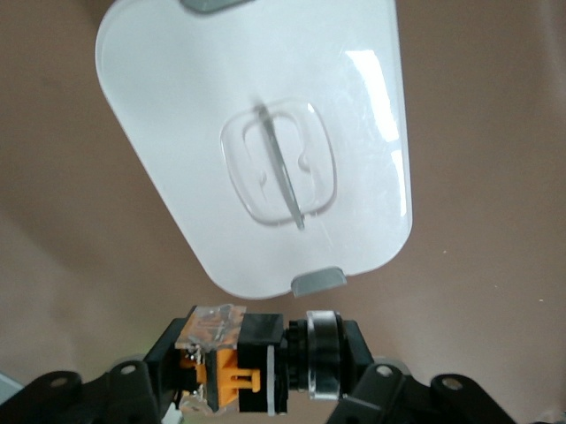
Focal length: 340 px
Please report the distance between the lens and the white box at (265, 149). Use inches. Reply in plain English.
The distance between the lens and the white box at (265, 149) is 12.1 inches.
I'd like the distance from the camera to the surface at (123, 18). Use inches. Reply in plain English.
Relative to the camera, the surface at (123, 18) sits at a depth of 9.5 inches.
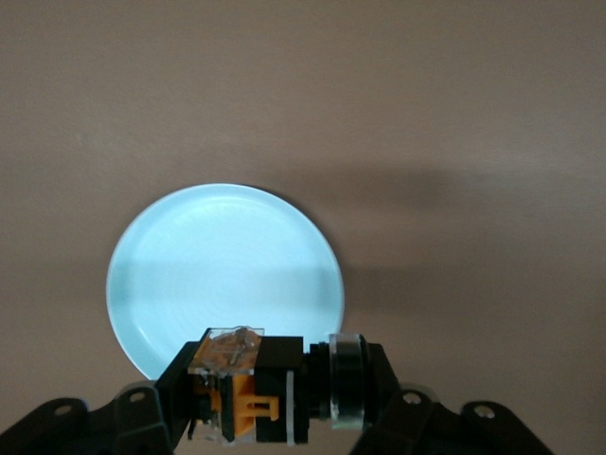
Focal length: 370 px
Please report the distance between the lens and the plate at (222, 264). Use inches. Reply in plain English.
The distance between the lens and the plate at (222, 264) is 11.7 inches.
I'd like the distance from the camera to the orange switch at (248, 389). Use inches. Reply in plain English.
Relative to the camera, the orange switch at (248, 389) sits at a depth of 5.0 inches.
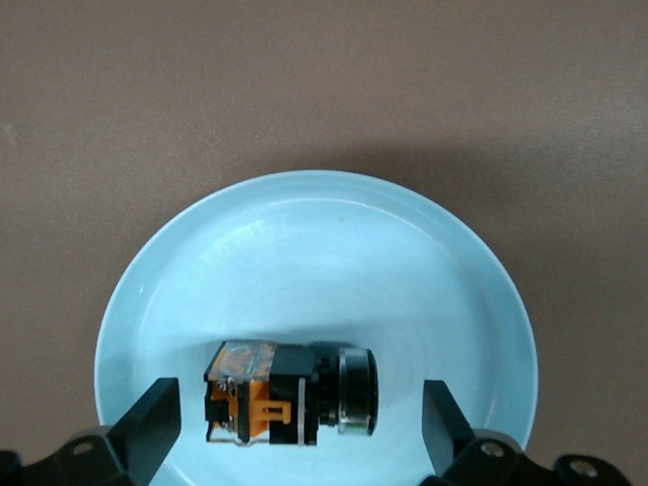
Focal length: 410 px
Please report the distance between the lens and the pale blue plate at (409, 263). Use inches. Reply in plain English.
The distance between the lens and the pale blue plate at (409, 263) is 6.8 inches.
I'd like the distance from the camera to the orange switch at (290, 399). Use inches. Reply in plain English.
Relative to the camera, the orange switch at (290, 399) sits at a depth of 6.1 inches.
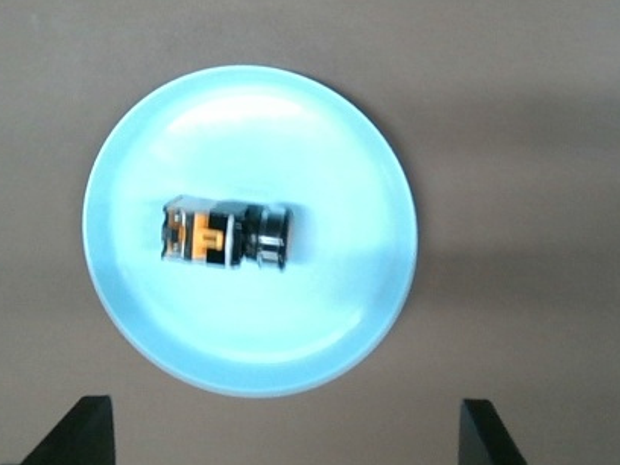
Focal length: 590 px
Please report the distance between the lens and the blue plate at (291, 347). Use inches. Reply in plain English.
The distance between the lens and the blue plate at (291, 347) is 13.7 inches.
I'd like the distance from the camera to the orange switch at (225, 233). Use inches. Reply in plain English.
Relative to the camera, the orange switch at (225, 233) sits at a depth of 12.0 inches.
